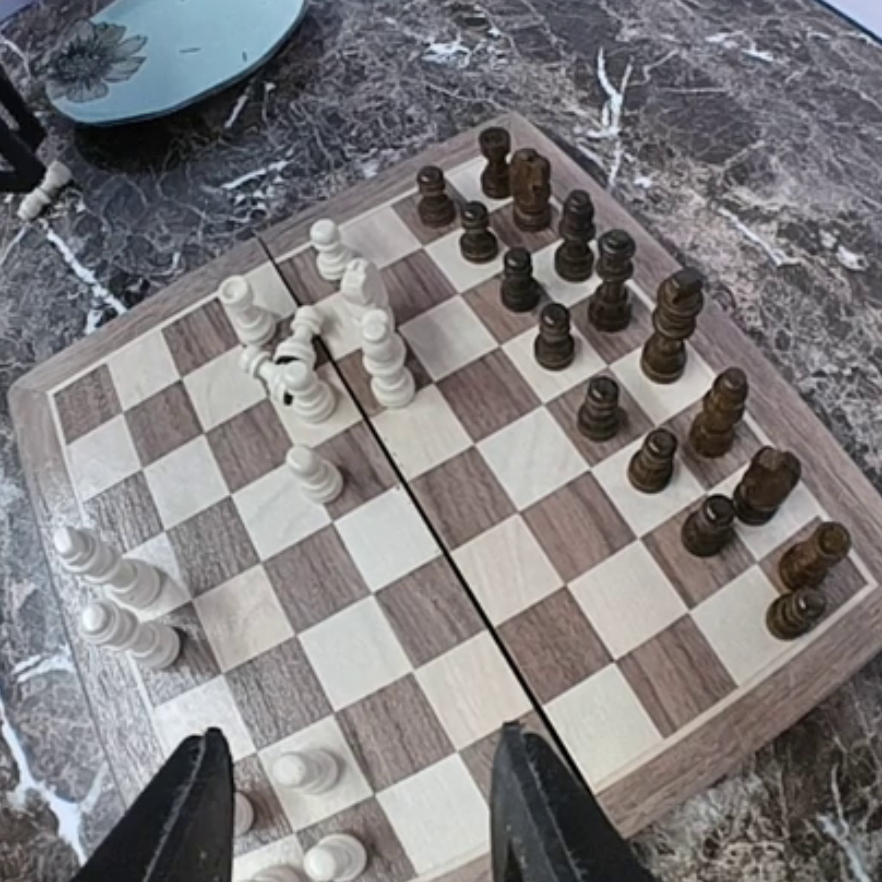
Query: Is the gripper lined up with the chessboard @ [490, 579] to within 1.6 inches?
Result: no
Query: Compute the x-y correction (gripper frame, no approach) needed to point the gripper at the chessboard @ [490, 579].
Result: It's 1.7 inches to the right and 2.9 inches down.
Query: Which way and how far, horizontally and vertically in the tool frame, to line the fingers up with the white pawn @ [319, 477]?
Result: The sideways and vertical offset from the gripper's axis to the white pawn @ [319, 477] is 0.6 inches to the left and 2.0 inches down.
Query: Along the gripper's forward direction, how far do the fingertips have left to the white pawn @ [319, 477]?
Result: The white pawn @ [319, 477]: 6.2 inches.
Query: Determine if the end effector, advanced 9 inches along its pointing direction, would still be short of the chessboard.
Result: no
